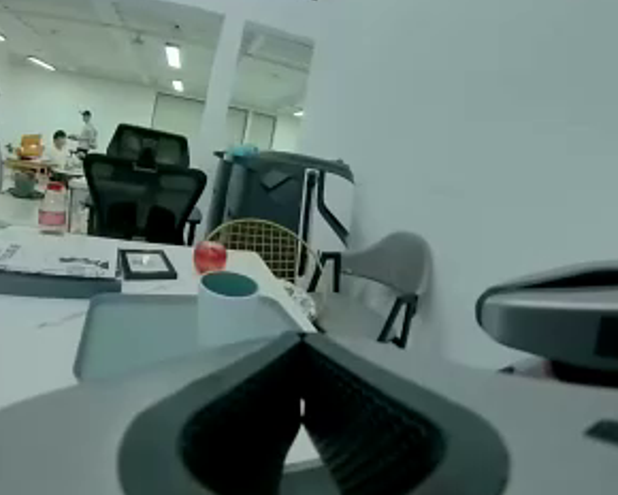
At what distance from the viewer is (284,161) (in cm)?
154.2

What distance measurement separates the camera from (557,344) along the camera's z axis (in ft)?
0.428

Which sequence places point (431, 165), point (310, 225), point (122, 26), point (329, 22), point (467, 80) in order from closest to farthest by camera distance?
point (467, 80) < point (431, 165) < point (310, 225) < point (329, 22) < point (122, 26)

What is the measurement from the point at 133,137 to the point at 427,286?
4.689ft

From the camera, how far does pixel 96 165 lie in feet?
3.616

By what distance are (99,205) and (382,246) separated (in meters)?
1.327

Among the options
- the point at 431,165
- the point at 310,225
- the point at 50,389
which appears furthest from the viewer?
the point at 310,225

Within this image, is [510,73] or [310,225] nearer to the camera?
[510,73]

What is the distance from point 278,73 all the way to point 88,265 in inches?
180.51

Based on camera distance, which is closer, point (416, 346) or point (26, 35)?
point (416, 346)

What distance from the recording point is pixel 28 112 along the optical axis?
425.3cm

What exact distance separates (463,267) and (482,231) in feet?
0.577

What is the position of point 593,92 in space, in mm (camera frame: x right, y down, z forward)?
(967, -461, 797)

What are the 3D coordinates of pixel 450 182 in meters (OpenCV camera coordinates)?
(0.648, -0.278, 1.386)

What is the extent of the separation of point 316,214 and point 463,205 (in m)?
0.718

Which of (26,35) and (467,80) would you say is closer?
(467,80)

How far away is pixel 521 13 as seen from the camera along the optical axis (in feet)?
3.211

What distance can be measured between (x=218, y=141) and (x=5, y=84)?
199.36 inches

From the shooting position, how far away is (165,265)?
0.703 meters

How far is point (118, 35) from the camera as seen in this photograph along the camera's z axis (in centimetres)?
330.1

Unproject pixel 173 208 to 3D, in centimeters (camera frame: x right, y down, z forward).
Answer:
(-60.9, -16.3, 137.8)

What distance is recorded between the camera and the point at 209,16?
2.528 m

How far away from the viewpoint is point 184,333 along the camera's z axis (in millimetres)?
490
